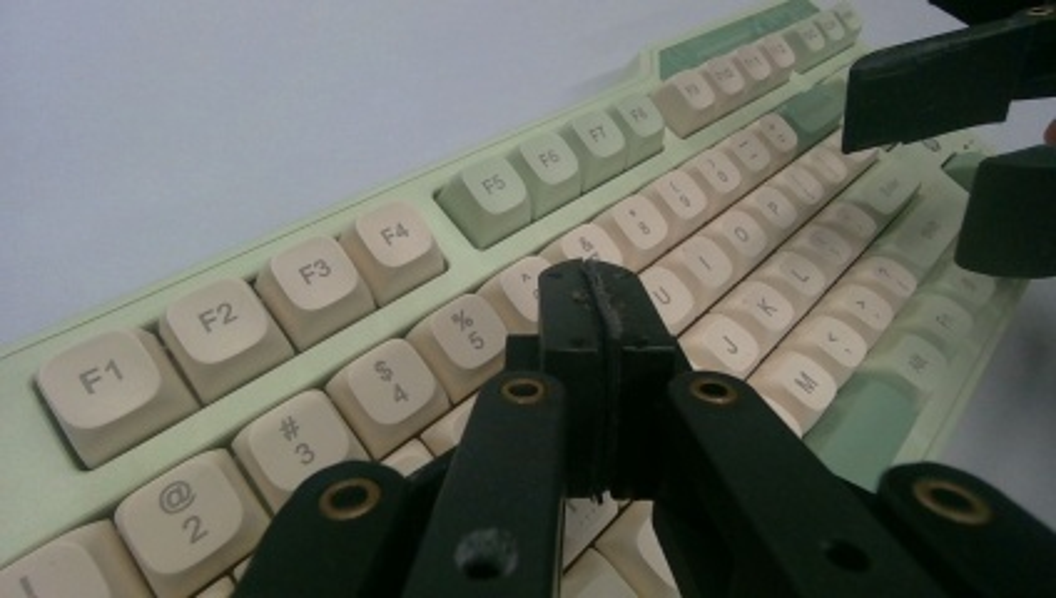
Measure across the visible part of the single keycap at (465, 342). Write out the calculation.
True size ≈ 1.7 cm
Opposite edges: (431, 367), (499, 320)
Size in the image = sqrt((499 - 431)^2 + (367 - 320)^2) = 83 px
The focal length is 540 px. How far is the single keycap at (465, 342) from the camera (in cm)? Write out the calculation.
Distance = focal length * true size / size in the image = 540 * 1.7 / 83 = 11.1 cm
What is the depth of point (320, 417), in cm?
9.5
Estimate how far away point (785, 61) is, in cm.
20.1
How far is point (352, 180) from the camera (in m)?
0.17
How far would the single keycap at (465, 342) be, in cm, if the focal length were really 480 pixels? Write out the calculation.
Distance = focal length * true size / size in the image = 480 * 1.7 / 83 = 9.8 cm
